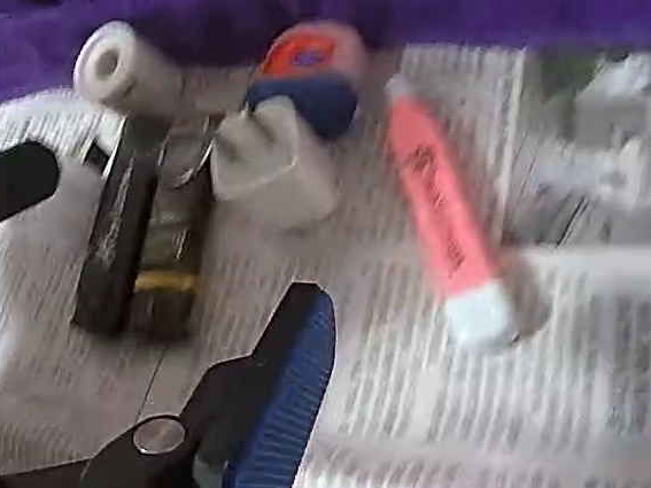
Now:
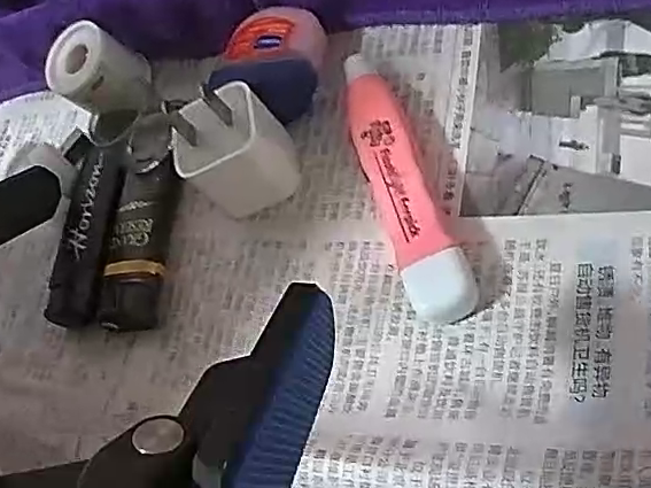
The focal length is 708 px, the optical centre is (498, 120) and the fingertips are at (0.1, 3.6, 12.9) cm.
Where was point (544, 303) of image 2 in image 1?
[584, 335]
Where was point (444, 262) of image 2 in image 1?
[486, 292]
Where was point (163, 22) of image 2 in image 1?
[193, 28]
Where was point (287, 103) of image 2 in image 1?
[327, 123]
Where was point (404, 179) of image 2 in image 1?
[447, 206]
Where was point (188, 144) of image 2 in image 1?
[227, 160]
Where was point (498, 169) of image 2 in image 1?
[540, 200]
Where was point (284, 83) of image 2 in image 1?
[324, 102]
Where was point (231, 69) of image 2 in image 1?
[269, 84]
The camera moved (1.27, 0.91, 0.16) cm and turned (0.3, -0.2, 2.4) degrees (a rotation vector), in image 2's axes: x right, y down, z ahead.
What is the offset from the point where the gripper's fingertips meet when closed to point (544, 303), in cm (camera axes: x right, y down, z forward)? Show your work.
Same point in image 1: (584, 335)
Lens distortion: small
Without the rotation = (584, 335) rotated by (-0.3, 0.2, -2.4) degrees = (596, 335)
Shift in x = 596 − 544 = 52 px
Pixels from centre = 596 − 498 = 98 px
Depth = (focal length × move right − pixels from centre × move ahead) / shift = (708 × 1.27 − 98 × 0.16) / 52 = (899.16 − 15.68) / 52 = 883.48 / 52 = 17.0 cm
Right of the camera = (x − centre x) × depth / focal length = (544 − 498) × 17.0 / 708 = 1.1 cm
Down from the camera = (y − centre y) × depth / focal length = (303 − 120) × 17.0 / 708 = 4.4 cm
From the fingertips = (right, down, depth) − fingertips = (1.1, 4.4, 17.0) − (0.1, 3.6, 12.9) = (1.0, 0.8, 4.1) cm
Would closing now pinch that exact spot? no
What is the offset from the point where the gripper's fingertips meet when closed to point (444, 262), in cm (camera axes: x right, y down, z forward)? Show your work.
Same point in image 1: (486, 292)
Lens distortion: small
Without the rotation = (486, 292) rotated by (-0.3, 0.2, -2.4) degrees = (496, 296)
Shift in x = 496 − 444 = 52 px
Pixels from centre = 496 − 498 = -2 px
Depth = (focal length × move right − pixels from centre × move ahead) / shift = (708 × 1.27 − (-2) × 0.16) / 52 = (899.16 − (-0.32)) / 52 = 899.48 / 52 = 17.3 cm
Right of the camera = (x − centre x) × depth / focal length = (444 − 498) × 17.3 / 708 = -1.3 cm
Down from the camera = (y − centre y) × depth / focal length = (262 − 120) × 17.3 / 708 = 3.5 cm
From the fingertips = (right, down, depth) − fingertips = (-1.3, 3.5, 17.3) − (0.1, 3.6, 12.9) = (-1.4, -0.1, 4.4) cm
Would closing now pinch that exact spot? no
